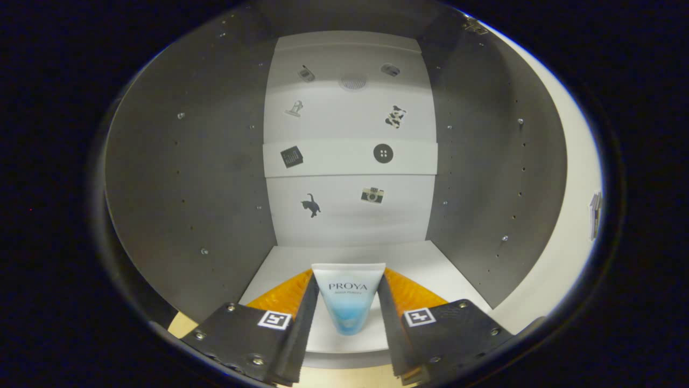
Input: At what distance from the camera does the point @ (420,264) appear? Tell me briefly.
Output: From the lens, the point @ (420,264) is about 0.277 m away.
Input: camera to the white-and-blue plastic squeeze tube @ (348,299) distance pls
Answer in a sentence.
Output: The white-and-blue plastic squeeze tube @ (348,299) lies at roughly 0.116 m from the camera.
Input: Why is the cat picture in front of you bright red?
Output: The cat picture isn't red; it's black.
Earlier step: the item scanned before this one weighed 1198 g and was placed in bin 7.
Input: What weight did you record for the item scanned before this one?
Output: 1198 g
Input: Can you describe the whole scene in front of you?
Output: My two gripper fingers are around a white-and-blue PROYA tube, in front of a white surface flanked by dark grey panels. The white surface carries small dark pictures, including a camera, a button, a cat and a panda. The view is a wide fisheye one with black edges.
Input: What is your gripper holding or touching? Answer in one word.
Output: Tube
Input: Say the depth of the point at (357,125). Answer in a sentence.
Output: The z-distance from the camera to the point at (357,125) is 0.304 m.
